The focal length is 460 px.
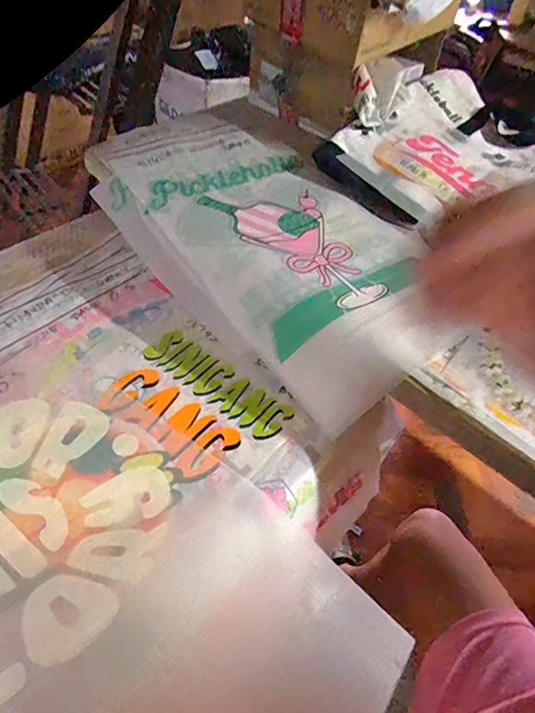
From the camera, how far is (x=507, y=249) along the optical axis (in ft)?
1.993

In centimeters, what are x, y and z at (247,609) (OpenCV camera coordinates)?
(-1.9, 23.7, 43.2)

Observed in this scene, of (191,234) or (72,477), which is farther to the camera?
(191,234)

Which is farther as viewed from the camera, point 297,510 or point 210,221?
point 210,221

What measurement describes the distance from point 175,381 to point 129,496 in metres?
0.161

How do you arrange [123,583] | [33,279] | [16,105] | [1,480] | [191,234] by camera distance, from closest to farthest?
[123,583] < [1,480] < [191,234] < [33,279] < [16,105]

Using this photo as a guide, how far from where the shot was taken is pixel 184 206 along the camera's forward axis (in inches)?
27.13

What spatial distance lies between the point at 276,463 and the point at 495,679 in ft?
1.073

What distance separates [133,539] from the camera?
0.454 metres

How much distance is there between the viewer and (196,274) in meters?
0.626

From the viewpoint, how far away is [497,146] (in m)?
0.875

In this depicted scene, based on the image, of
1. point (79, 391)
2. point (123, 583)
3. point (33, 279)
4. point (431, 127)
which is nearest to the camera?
point (123, 583)

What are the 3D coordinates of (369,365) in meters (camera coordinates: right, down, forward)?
(0.118, 0.010, 0.533)

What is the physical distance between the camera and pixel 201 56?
2.313 m

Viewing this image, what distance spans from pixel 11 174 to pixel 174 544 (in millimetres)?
1213

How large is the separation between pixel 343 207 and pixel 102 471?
20.58 inches

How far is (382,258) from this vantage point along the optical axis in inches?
25.01

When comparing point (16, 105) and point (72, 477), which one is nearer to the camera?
point (72, 477)

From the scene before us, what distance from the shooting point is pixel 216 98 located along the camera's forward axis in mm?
2101

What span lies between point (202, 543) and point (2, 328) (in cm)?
44.2

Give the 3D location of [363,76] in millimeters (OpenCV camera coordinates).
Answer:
(157, -459, 754)

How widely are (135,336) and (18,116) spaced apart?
95.2cm

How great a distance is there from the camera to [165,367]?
61.8 cm
